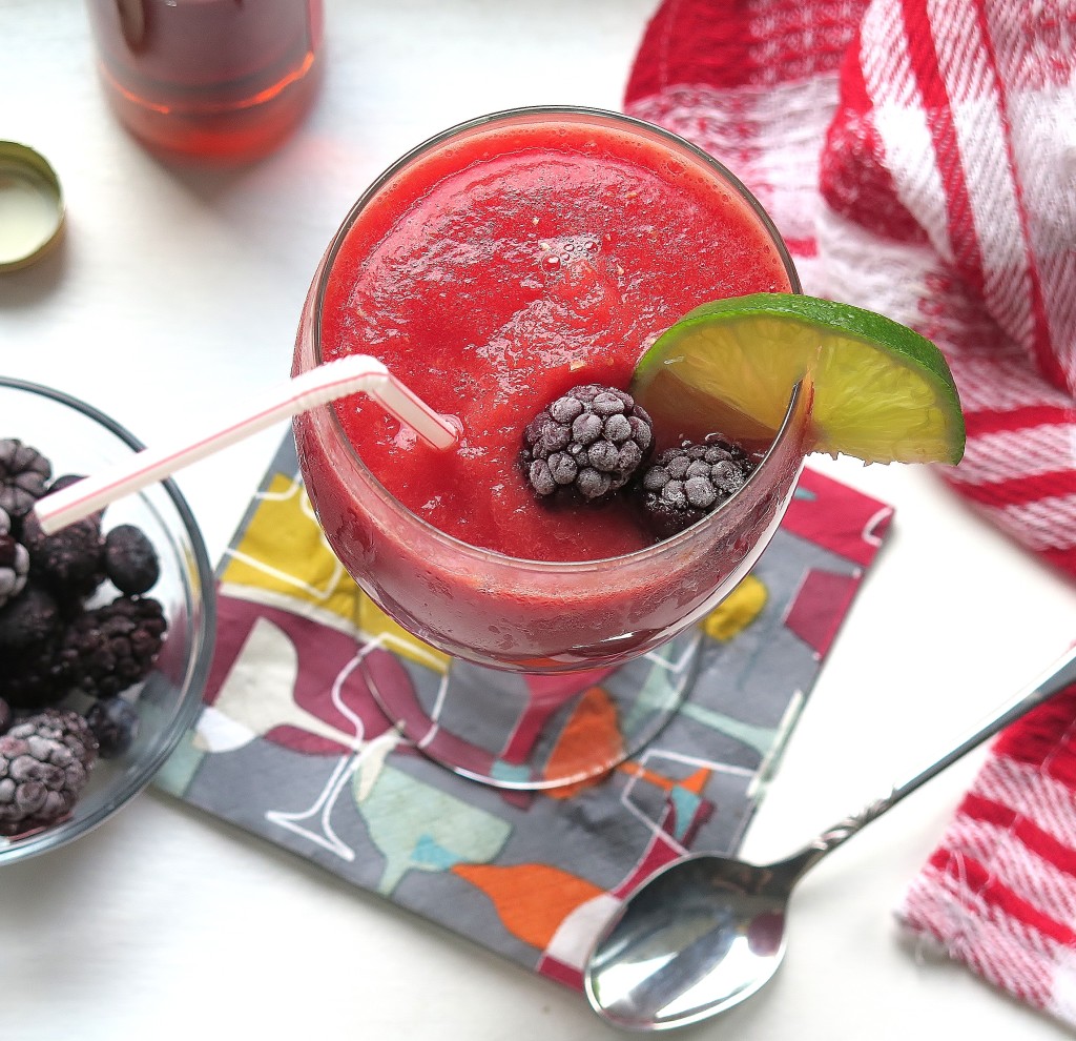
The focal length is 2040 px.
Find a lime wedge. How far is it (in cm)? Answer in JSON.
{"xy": [790, 348], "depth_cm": 35.4}
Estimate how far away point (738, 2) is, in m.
0.502
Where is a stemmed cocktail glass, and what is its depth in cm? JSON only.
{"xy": [536, 604], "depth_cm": 36.6}
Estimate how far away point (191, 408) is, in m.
0.483
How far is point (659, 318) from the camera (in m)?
0.376
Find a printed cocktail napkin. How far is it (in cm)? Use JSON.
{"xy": [472, 831], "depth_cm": 46.5}
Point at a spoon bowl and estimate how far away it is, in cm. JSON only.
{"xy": [689, 942], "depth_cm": 46.0}
